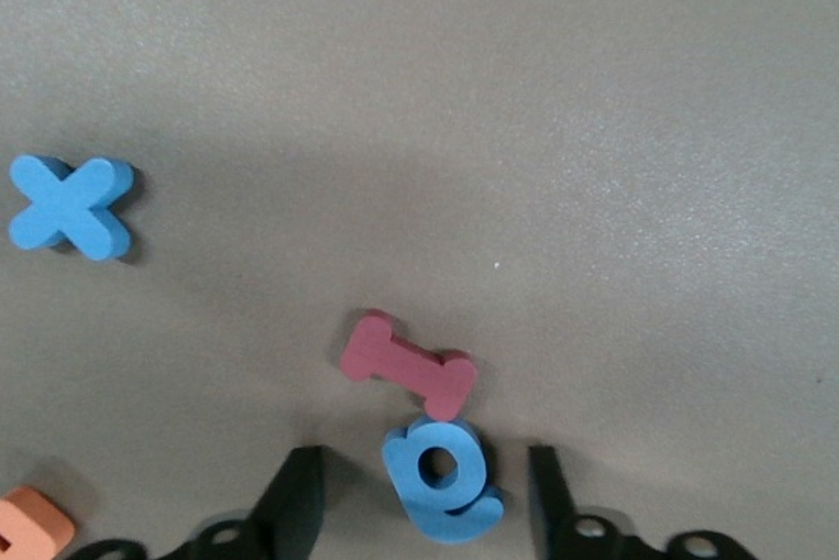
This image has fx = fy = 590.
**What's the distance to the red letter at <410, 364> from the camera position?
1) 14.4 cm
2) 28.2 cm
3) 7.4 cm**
1

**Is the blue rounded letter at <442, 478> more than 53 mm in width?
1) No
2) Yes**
1

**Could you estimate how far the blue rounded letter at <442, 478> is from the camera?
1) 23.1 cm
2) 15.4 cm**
2

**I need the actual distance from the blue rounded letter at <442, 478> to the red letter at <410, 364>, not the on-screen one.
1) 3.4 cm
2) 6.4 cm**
1

